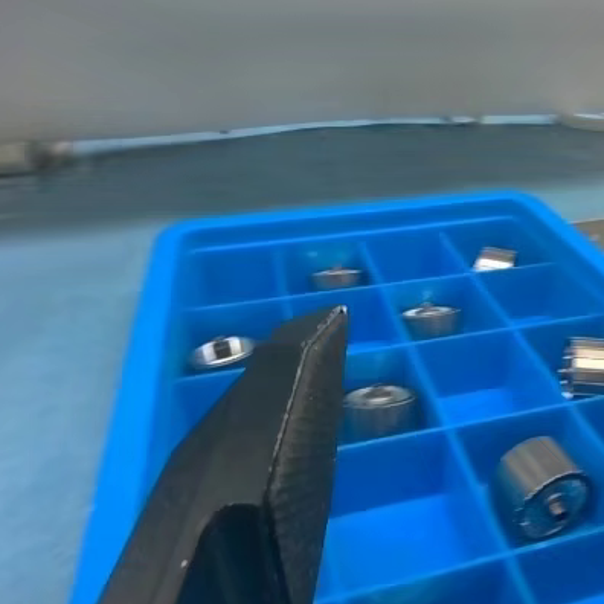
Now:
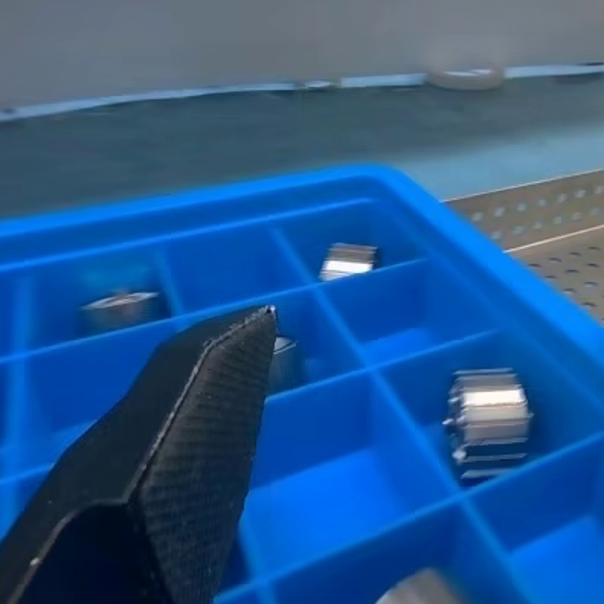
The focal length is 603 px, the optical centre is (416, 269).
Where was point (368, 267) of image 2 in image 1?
[510, 265]
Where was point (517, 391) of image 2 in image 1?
out of view
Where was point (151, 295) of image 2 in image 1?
[356, 271]
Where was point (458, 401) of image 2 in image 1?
[570, 358]
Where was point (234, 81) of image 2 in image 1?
[396, 115]
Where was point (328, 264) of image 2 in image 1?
[480, 261]
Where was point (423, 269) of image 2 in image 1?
[550, 269]
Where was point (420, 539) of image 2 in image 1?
[541, 426]
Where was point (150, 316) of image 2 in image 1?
[358, 283]
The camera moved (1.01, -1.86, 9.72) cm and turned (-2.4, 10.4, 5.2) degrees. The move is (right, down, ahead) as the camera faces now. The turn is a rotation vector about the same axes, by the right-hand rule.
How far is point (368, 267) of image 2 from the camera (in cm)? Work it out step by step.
Same point in image 1: (510, 265)
Lens distortion: small
Corrected for the turn = (510, 265) rotated by (2.4, -10.4, -5.2) degrees = (398, 236)
Shift in y = 236 − 267 = -31 px
Pixels from centre = 236 − 269 = -33 px
Depth = (focal length × move down − pixels from centre × move ahead) ÷ shift = (603 × (-1.86) − (-33) × 9.72) ÷ (-31) = (-1121.58 − (-320.76)) ÷ (-31) = -800.82 ÷ (-31) = 25.8 cm
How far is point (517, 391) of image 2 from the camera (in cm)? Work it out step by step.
Same point in image 1: out of view, so can't triangulate
Depth ≈ 19.4 cm
